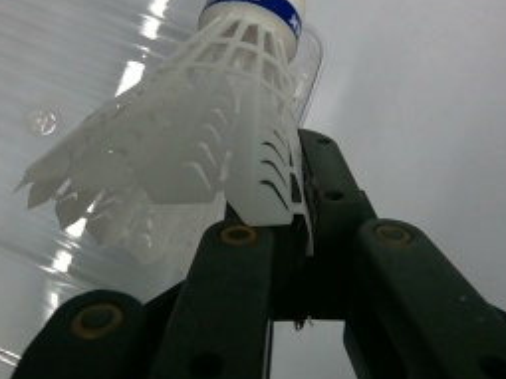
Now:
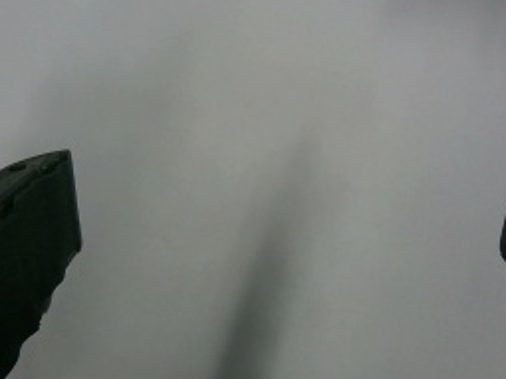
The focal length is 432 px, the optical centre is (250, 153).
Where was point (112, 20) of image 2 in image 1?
out of view
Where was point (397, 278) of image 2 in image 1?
out of view
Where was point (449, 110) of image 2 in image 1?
out of view
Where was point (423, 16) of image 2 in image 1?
out of view
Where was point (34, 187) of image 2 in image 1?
on the gripper
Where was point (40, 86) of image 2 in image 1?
out of view
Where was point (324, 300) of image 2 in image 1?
out of view
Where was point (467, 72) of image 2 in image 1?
out of view
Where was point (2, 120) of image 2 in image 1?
out of view
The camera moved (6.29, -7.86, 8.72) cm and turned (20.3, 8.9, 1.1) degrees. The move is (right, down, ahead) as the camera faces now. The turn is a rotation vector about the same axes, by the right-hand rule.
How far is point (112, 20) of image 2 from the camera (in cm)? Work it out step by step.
Match in image 1: out of view, so can't triangulate
Estimated depth ≈ 20.7 cm
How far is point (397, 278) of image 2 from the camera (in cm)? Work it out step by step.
Match in image 1: out of view, so can't triangulate
Estimated depth ≈ 18.0 cm
